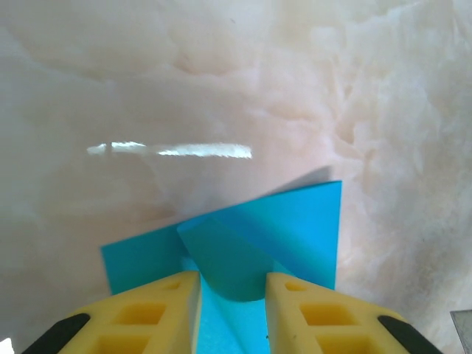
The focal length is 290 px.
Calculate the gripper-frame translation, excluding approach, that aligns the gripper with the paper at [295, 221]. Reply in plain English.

Slide 2.4 cm to the right and 0.7 cm up.

